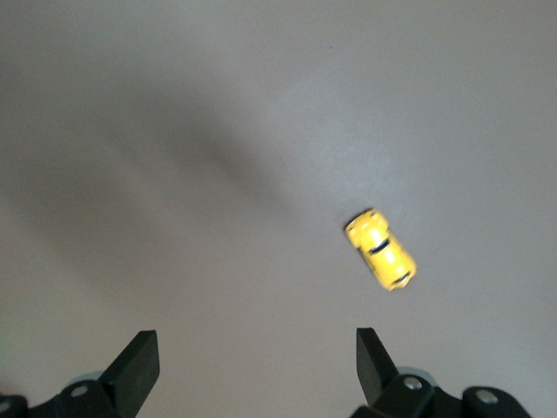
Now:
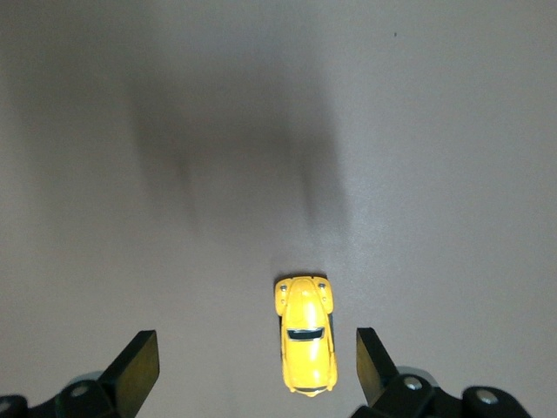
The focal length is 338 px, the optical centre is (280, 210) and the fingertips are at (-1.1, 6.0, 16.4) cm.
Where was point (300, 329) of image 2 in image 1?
[375, 246]
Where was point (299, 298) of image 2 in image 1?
[364, 229]
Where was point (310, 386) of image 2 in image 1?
[399, 277]
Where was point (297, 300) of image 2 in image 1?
[363, 231]
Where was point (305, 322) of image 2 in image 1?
[375, 241]
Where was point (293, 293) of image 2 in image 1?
[359, 228]
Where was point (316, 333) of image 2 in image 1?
[385, 243]
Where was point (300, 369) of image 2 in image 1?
[388, 271]
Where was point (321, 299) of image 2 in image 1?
[376, 223]
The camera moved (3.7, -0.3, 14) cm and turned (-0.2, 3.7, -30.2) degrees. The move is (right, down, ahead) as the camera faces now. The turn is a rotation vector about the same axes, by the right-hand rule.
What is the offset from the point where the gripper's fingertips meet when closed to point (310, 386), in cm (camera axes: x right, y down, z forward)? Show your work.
Match in image 1: (399, 277)
Lens distortion: small
Without the rotation = (399, 277) rotated by (0.2, -3.7, 30.2) degrees = (328, 319)
Parallax in y = 319 - 386 = -67 px
Pixels from centre = 319 - 210 = 109 px
Depth = (focal length * move down - pixels from centre * move ahead) / parallax = (338 * (-0.3) - 109 * 14) / (-67) = (-101.4 - 1526) / (-67) = -1627.4 / (-67) = 24.3 cm
Right of the camera: about 2.1 cm
Down from the camera: about 12.8 cm
Offset = (right, down, depth) - fingertips = (2.1, 12.8, 24.3) - (-1.1, 6.0, 16.4) = (3.2, 6.8, 7.9) cm
Between the fingers? no
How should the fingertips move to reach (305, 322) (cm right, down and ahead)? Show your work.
Match in image 1: (375, 241)
Lens distortion: small
Without the rotation = (375, 241) rotated by (0.2, -3.7, 30.2) degrees = (325, 277)
Parallax in y = 277 - 322 = -45 px
Pixels from centre = 277 - 210 = 67 px
Depth = (focal length * move down - pixels from centre * move ahead) / parallax = (338 * (-0.3) - 67 * 14) / (-45) = (-101.4 - 938) / (-45) = -1039.4 / (-45) = 23.1 cm
Right of the camera = (x - centre x) * depth / focal length = (305 - 280) * 23.1 / 338 = 1.7 cm
Down from the camera = (y - centre y) * depth / focal length = (322 - 210) * 23.1 / 338 = 7.7 cm
Offset = (right, down, depth) - fingertips = (1.7, 7.7, 23.1) - (-1.1, 6.0, 16.4) = (2.8, 1.7, 6.7) cm
Between the fingers? no
